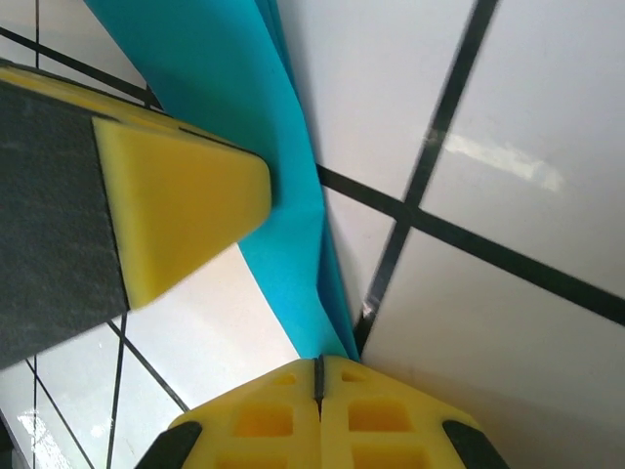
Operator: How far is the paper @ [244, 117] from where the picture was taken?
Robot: 3.9 inches
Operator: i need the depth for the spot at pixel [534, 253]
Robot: 2.6 inches
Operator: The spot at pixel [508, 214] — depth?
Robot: 2.6 inches
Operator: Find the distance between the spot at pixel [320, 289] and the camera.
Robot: 3.6 inches
